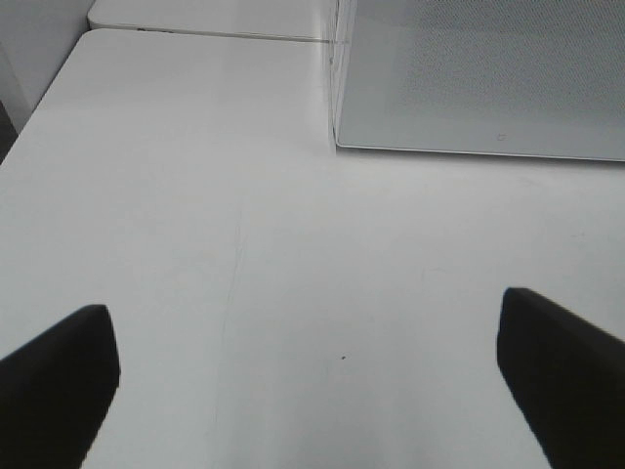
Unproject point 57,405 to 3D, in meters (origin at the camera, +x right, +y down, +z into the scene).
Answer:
(-0.049, 0.037, 0.095)

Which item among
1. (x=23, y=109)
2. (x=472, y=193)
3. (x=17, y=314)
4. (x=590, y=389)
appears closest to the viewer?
(x=590, y=389)

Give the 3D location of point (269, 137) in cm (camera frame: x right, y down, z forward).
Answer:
(-5.0, -9.2, 58.1)

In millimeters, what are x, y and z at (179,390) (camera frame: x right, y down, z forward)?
(-99, 133, 365)

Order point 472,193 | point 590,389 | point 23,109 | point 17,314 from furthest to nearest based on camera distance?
point 23,109, point 472,193, point 17,314, point 590,389

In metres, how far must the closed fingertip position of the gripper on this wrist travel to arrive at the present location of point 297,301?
0.30

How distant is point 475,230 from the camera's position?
1.578 ft

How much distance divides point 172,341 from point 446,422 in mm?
220

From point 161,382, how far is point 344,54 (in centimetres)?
34.4

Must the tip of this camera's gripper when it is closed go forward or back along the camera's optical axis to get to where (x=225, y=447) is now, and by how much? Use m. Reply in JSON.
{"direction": "forward", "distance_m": 0.217}

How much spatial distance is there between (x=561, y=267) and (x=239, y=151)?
1.167ft

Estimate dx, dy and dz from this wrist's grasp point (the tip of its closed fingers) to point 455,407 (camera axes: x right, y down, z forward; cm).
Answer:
(10.8, 11.3, 24.1)

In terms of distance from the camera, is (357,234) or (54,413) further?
(357,234)

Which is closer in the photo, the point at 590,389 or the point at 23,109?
the point at 590,389

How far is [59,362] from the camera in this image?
96mm

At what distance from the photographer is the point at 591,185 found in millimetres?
531

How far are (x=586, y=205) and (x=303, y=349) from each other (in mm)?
339

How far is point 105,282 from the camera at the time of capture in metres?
0.43

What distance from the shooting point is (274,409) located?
0.36 m

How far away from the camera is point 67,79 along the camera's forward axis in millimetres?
666

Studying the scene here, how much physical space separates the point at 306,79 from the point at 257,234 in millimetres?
292

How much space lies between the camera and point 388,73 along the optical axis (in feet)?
1.58

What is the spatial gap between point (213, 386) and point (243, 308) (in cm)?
7.1

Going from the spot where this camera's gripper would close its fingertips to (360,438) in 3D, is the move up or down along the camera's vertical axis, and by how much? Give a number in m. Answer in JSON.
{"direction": "down", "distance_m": 0.128}

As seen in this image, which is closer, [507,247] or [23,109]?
[507,247]

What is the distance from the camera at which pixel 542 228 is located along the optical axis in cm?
48.7

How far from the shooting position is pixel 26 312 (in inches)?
16.10
